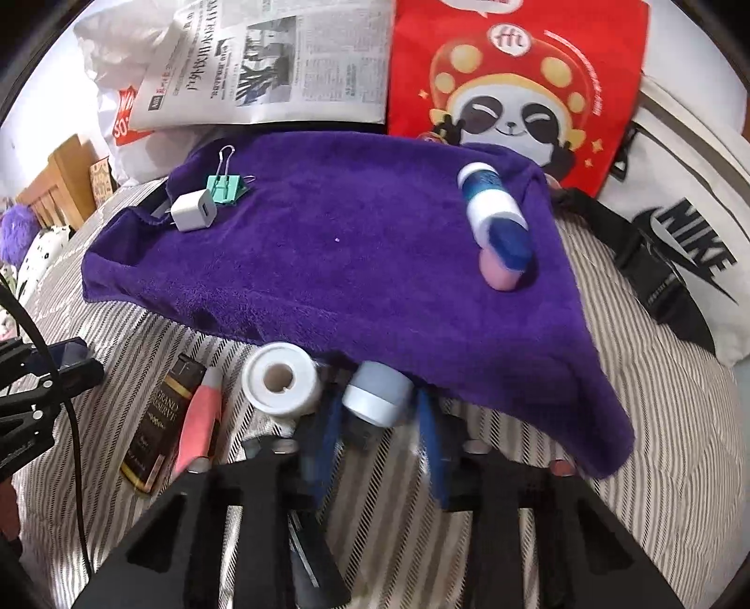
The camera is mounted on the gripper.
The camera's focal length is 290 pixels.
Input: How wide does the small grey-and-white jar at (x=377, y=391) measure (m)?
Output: 0.025 metres.
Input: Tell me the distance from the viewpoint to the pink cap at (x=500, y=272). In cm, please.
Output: 14.9 centimetres.
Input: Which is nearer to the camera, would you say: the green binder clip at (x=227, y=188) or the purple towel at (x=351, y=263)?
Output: The purple towel.
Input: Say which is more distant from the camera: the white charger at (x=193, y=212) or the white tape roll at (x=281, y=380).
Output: The white charger.
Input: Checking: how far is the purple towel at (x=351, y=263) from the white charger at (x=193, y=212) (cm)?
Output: 13.5 centimetres.
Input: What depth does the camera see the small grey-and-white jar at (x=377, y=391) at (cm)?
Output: 10.7 centimetres.
